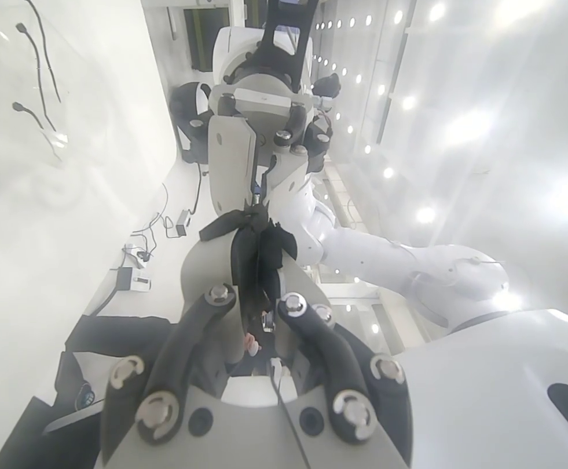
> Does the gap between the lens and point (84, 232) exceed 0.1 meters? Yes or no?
Yes.
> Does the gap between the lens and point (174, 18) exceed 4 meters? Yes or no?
No.
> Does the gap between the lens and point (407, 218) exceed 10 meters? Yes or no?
No.
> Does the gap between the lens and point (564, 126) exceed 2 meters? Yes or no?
Yes.
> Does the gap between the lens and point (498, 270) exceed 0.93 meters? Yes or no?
No.
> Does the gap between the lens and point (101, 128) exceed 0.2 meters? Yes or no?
Yes.
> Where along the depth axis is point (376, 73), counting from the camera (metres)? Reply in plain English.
About 5.46 meters from the camera.
